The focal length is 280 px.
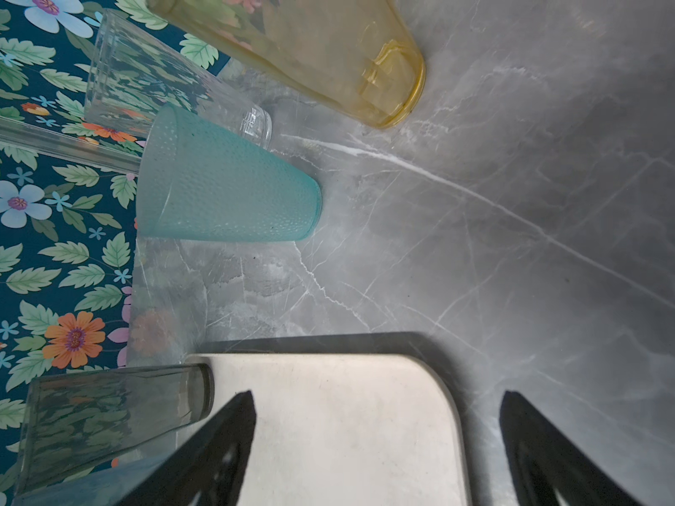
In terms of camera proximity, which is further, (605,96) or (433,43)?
(433,43)

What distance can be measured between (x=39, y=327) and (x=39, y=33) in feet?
1.626

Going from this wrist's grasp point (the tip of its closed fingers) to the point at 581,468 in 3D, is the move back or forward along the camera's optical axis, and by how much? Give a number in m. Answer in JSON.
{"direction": "back", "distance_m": 0.036}

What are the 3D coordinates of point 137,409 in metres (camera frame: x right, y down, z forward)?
(-0.191, 0.142, 0.309)

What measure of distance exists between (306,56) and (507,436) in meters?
0.171

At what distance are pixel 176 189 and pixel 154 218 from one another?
2.7 cm

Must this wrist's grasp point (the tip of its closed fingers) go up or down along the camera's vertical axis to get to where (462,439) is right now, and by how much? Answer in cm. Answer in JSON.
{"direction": "down", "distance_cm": 4.4}

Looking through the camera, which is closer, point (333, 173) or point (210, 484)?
point (210, 484)

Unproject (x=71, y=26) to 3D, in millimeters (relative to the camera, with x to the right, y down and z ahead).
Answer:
(-369, -298, 444)

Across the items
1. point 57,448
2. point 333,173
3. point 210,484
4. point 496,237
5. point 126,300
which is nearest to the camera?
point 210,484

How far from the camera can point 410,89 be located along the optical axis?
0.182 meters

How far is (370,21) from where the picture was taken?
144 millimetres

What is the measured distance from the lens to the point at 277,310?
28.7 cm

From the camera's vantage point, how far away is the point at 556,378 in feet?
0.399

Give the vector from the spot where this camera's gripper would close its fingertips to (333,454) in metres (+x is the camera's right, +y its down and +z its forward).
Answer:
(-0.013, 0.090, 0.119)

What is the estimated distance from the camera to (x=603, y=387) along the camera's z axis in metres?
0.109

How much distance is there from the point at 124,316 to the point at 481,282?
826mm

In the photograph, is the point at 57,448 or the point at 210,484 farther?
the point at 57,448

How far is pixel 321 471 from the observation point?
0.221m

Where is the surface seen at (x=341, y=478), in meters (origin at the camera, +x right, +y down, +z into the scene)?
(0.004, 0.149, 0.206)

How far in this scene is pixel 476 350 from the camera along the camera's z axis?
14.9 centimetres

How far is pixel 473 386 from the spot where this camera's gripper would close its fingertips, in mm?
85

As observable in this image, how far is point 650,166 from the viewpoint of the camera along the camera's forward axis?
0.103m

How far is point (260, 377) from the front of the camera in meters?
0.291

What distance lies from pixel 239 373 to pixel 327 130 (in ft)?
0.818

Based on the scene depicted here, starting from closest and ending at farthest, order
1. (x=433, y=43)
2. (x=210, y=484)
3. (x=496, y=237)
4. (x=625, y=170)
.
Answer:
1. (x=210, y=484)
2. (x=625, y=170)
3. (x=496, y=237)
4. (x=433, y=43)

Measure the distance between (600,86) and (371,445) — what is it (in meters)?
0.228
